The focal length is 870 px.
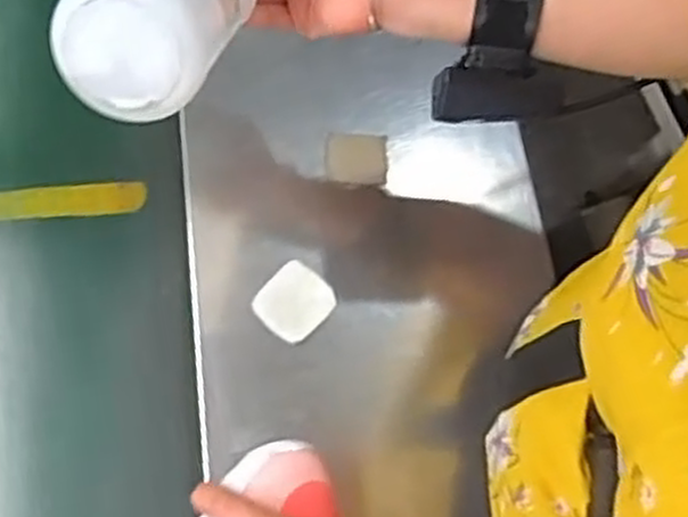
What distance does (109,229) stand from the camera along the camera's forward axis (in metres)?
0.675

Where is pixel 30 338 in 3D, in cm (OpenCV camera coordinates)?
(-23.3, 6.0, 63.4)

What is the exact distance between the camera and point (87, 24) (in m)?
0.376

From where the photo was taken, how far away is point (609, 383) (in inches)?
13.95

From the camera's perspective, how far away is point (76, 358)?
632 millimetres

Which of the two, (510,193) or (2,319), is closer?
(2,319)

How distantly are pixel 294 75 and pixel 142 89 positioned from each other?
0.329 m

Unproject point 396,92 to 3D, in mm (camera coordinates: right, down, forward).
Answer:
(43, -139, 727)

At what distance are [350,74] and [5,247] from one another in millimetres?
312

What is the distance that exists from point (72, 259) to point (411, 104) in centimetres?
30.4

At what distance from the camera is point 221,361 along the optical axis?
2.016 ft

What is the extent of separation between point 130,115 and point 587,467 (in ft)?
0.902

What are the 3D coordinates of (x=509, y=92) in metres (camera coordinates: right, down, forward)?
(0.096, -0.098, 0.519)

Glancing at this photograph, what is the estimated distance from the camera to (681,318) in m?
0.319

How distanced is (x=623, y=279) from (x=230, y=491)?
0.856 feet

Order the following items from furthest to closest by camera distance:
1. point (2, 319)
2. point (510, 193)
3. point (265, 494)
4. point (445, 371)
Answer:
point (445, 371)
point (510, 193)
point (2, 319)
point (265, 494)

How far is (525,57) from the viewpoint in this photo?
51.7 cm

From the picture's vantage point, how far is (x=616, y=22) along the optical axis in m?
0.492

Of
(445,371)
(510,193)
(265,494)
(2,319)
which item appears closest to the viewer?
(265,494)

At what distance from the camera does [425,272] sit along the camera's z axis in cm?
79.8

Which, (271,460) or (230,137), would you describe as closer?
(271,460)

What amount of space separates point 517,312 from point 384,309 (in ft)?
0.606
